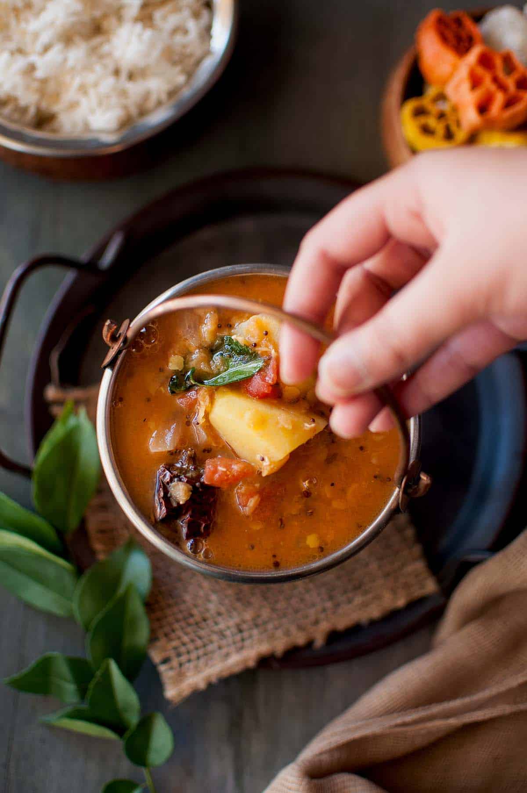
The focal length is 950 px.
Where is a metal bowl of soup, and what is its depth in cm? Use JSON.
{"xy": [240, 440], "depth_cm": 36.4}
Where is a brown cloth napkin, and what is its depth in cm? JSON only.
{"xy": [243, 611], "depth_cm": 45.8}
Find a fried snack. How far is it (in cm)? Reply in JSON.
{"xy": [444, 44], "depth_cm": 47.5}
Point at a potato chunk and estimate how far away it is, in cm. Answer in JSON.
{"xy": [261, 428], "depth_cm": 35.7}
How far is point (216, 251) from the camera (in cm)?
49.7
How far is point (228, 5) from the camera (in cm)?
47.6
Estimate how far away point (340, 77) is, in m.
0.526
